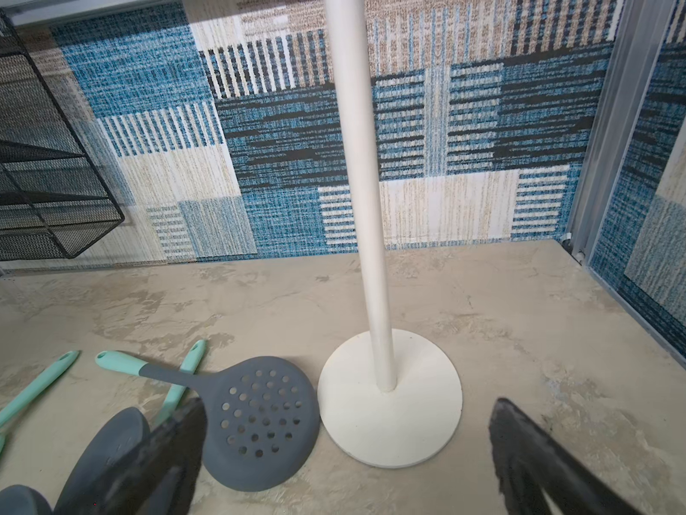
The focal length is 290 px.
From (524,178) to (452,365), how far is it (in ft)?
1.04

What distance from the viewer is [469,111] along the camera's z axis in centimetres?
42.0

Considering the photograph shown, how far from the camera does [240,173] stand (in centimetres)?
50.9

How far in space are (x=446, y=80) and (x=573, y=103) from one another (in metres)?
0.18

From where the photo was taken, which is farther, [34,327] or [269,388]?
[34,327]

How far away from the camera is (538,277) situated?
398mm

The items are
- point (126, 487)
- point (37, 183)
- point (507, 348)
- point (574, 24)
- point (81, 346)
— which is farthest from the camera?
point (37, 183)

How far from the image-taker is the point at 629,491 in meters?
0.20

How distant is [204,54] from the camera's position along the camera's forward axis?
0.42 m

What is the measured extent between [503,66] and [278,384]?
1.532 feet

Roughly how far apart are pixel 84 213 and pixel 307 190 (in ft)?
1.44

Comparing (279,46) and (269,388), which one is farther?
(279,46)

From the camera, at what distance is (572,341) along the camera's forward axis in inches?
12.16

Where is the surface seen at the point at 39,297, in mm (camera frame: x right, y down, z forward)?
(-551, 68, 538)

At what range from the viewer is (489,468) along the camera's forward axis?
22.6 centimetres

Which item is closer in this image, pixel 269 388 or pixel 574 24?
pixel 269 388

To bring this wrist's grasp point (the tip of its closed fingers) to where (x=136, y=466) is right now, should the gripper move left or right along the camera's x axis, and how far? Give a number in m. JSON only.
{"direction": "left", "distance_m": 0.050}

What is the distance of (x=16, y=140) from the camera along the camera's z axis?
0.51 m

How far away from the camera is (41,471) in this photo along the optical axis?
0.903 ft

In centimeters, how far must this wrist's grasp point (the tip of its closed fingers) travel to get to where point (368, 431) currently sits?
19.2

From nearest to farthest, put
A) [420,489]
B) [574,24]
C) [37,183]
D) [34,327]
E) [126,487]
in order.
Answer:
[126,487] < [420,489] < [574,24] < [34,327] < [37,183]

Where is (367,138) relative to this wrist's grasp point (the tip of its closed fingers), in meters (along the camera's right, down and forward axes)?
(0.011, -0.114, 0.071)

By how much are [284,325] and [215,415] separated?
15.0cm

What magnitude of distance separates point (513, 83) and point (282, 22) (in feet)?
1.08

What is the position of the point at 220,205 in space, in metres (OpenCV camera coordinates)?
(-0.228, -0.090, 0.542)

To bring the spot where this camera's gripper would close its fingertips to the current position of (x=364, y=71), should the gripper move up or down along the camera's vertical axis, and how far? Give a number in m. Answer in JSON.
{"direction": "up", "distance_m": 0.141}

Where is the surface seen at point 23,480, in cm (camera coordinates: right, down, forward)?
(-28.9, 18.8, 27.0)
